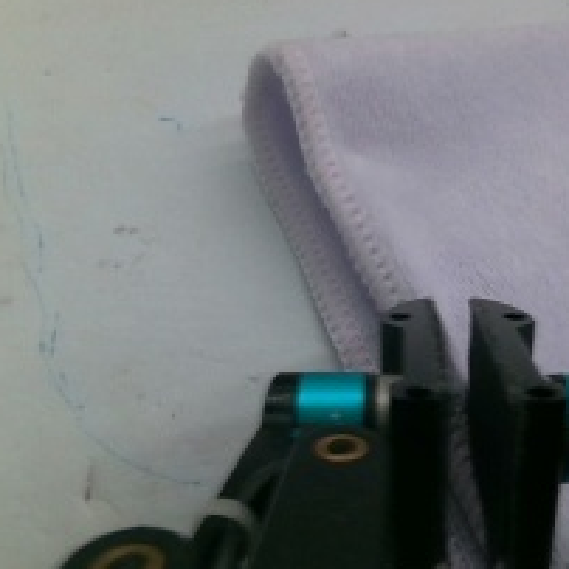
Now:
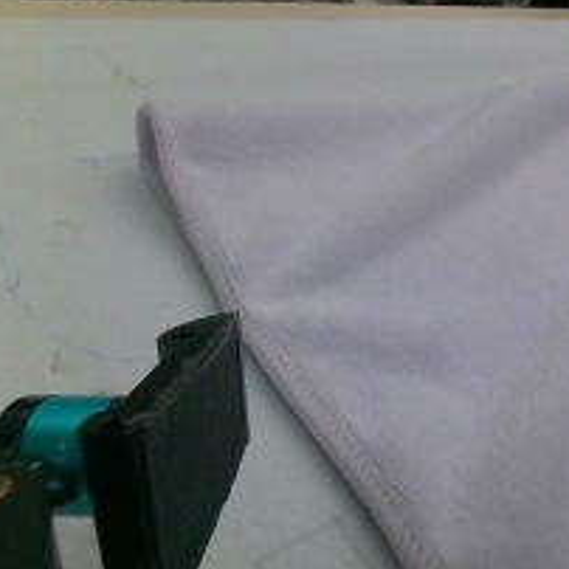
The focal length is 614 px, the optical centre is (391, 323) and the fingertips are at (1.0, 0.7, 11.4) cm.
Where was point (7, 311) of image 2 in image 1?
[34, 386]
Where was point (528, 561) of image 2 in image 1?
out of view
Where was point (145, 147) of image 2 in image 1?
[270, 120]
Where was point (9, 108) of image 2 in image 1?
[80, 36]
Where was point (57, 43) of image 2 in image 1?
out of view
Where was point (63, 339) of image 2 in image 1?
[104, 441]
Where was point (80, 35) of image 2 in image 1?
out of view
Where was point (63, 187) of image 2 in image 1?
[133, 165]
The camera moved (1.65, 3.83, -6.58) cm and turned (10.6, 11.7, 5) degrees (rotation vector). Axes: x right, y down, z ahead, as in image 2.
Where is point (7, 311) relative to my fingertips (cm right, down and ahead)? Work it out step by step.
Same point in image 1: (34, 386)
Lens distortion: small
Corrected for the turn = (34, 386) rotated by (-10.6, -11.7, -5) degrees = (-169, 570)
Disparity in y = 570 - 311 = 259 px
Pixels from centre = 570 - 323 = 247 px
Depth = (focal length * move down - pixels from centre * move ahead) / disparity = (614 * 3.83 - 247 * (-6.58)) / 259 = (2351.62 - (-1625.26)) / 259 = 3976.88 / 259 = 15.4 cm
Right of the camera ~ -9.8 cm
Down from the camera ~ -0.3 cm
Offset = (right, down, depth) - fingertips = (-9.8, -0.3, 15.4) - (1.0, 0.7, 11.4) = (-10.8, -1.0, 4.0) cm
Would the fingertips close on that exact spot? no
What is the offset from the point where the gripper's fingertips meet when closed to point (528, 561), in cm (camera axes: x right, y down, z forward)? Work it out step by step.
Same point in image 1: out of view, so can't triangulate
Depth by eye ~ 13.8 cm
Right of the camera = (x - centre x) * depth / focal length = (528 - 391) * 13.8 / 614 = 3.1 cm
Down from the camera = (y - centre y) * depth / focal length = (561 - 323) * 13.8 / 614 = 5.3 cm
Offset = (right, down, depth) - fingertips = (3.1, 5.3, 13.8) - (1.0, 0.7, 11.4) = (2.1, 4.6, 2.4) cm
Would the fingertips close on that exact spot? no
